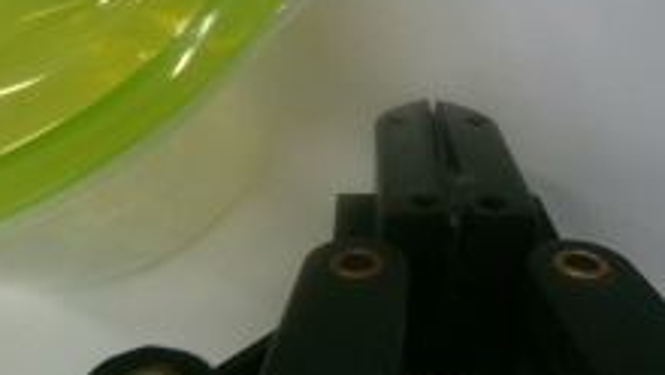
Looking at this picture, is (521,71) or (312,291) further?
(521,71)

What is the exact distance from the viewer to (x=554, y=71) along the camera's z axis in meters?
0.14

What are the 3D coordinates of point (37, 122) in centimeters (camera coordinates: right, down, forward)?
(-5.9, -1.3, 13.3)

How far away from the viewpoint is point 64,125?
130 millimetres

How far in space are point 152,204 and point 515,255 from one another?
8.4 cm

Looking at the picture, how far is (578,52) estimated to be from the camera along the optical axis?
0.14 meters

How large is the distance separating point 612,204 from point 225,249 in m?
0.08

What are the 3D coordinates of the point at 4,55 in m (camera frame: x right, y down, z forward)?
(-0.074, -0.030, 0.150)

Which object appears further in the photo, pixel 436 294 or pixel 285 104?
pixel 285 104

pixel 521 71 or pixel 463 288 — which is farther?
pixel 521 71

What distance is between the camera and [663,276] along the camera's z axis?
119 mm

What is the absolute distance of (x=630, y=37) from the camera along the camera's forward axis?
141mm

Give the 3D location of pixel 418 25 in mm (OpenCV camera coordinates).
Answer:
(20, -38, 149)

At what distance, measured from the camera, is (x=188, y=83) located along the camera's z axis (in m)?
0.13

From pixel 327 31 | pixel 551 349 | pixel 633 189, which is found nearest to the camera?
pixel 551 349

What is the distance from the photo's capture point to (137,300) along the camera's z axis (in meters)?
0.13

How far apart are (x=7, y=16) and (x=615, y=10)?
5.68 inches

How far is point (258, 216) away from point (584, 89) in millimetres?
74

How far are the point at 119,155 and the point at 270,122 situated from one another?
0.107ft

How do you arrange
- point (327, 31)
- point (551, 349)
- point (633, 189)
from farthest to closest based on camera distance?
point (327, 31), point (633, 189), point (551, 349)

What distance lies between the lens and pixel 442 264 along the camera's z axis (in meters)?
0.08

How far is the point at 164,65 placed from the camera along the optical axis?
134mm
